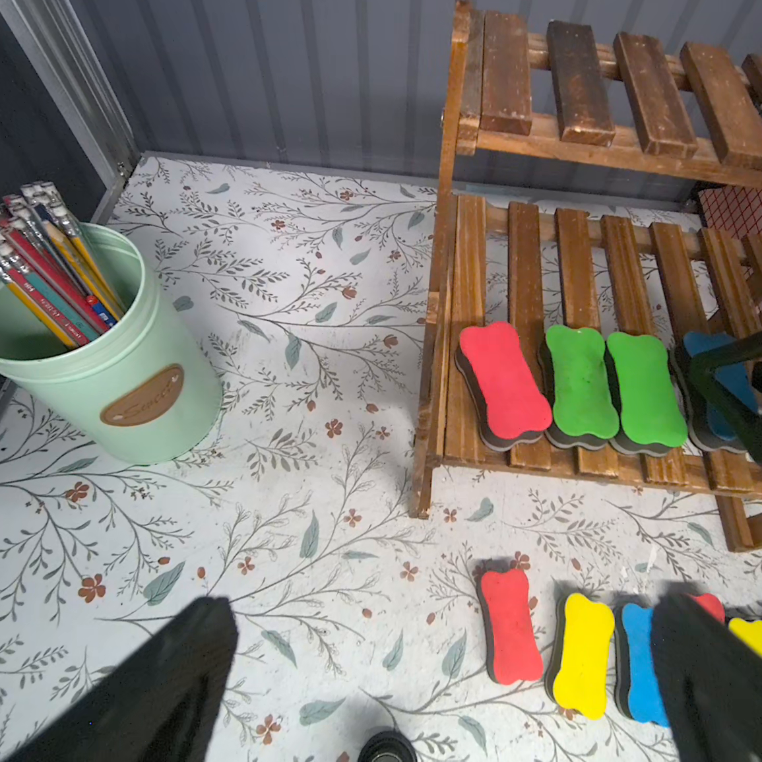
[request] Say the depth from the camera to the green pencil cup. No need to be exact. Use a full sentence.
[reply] The green pencil cup sits 26 centimetres from the camera.
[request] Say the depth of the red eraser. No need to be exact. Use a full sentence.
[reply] The red eraser sits 26 centimetres from the camera.
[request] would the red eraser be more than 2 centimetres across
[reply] yes
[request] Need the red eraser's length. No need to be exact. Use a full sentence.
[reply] The estimated length of the red eraser is 7 centimetres.
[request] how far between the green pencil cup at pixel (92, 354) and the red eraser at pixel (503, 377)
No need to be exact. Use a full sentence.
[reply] The green pencil cup and the red eraser are 24 centimetres apart.
